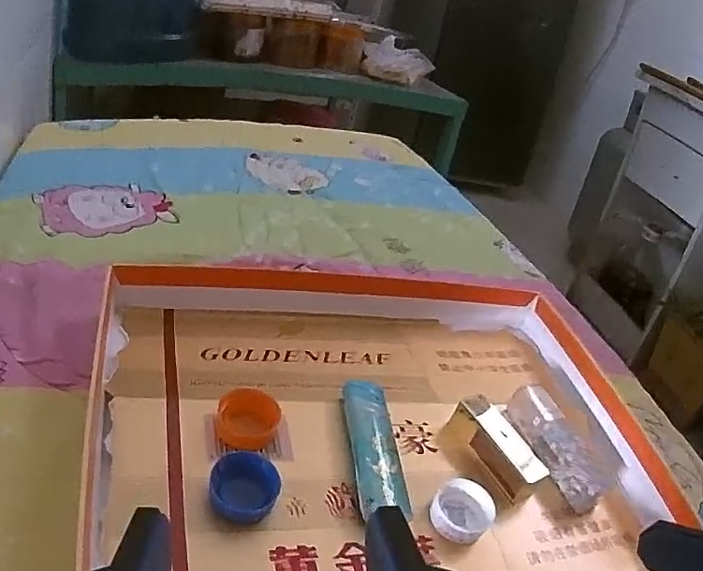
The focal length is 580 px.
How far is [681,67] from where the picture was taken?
69.42 inches

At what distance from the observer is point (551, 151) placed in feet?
7.911

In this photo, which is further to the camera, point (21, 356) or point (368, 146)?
point (368, 146)

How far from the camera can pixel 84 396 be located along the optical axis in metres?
0.268

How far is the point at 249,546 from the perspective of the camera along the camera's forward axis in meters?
0.218

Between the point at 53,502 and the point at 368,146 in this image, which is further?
the point at 368,146

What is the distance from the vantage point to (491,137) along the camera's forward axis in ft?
7.522

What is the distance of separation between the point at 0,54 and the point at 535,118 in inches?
86.89

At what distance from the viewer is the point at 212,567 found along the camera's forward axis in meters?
0.205

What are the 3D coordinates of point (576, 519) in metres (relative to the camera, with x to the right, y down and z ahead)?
(0.125, 0.120, 0.276)

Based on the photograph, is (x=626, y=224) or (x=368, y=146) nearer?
(x=368, y=146)

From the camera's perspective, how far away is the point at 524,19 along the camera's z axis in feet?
6.635

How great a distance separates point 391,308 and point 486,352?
0.234 ft

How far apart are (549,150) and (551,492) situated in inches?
94.20

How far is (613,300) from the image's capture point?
1.569 metres

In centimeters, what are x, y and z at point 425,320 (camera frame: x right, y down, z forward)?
(5.1, 2.4, 39.8)

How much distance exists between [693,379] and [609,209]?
1.813ft

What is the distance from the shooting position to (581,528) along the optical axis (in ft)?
0.890

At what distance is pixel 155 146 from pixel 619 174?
4.433 ft

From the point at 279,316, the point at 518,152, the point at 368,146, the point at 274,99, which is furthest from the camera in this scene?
the point at 518,152

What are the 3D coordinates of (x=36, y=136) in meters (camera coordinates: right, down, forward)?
(-0.358, -0.187, 0.586)

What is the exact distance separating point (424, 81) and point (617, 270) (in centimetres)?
82.7

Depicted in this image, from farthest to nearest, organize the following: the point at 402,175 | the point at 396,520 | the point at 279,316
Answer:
the point at 402,175
the point at 279,316
the point at 396,520
